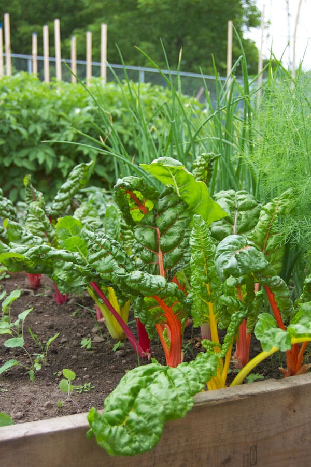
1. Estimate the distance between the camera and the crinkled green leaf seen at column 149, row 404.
approximately 1.04 meters
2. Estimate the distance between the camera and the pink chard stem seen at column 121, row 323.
approximately 1.37 meters
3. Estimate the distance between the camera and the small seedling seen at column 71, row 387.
approximately 1.23 meters
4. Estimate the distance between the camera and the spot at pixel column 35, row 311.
approximately 1.64 meters
